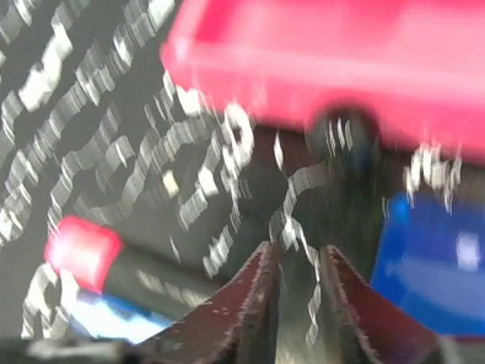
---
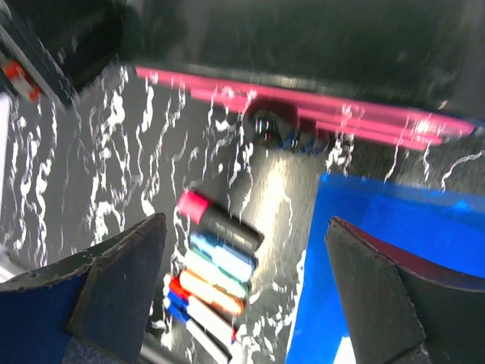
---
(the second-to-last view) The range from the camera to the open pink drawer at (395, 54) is 221 mm.
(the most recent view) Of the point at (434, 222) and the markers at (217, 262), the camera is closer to the point at (434, 222).
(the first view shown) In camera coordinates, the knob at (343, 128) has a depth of 196 mm.
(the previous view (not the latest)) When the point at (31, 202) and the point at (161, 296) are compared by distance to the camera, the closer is the point at (161, 296).
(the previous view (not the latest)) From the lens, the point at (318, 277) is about 212 mm away.
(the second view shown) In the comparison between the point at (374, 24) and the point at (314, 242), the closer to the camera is the point at (374, 24).
